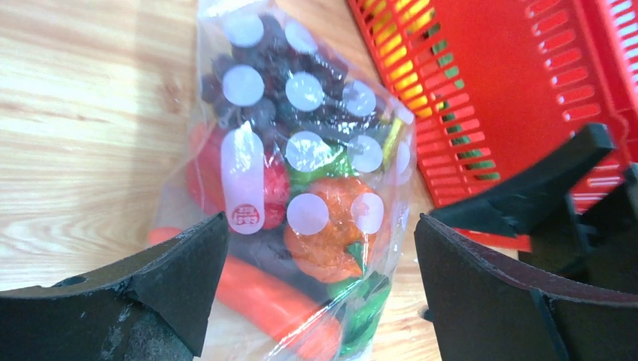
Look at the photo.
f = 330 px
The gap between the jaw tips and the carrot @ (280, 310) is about 11.4 cm.
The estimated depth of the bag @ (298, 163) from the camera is 20.6 cm.
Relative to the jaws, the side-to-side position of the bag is 1.6 cm left.
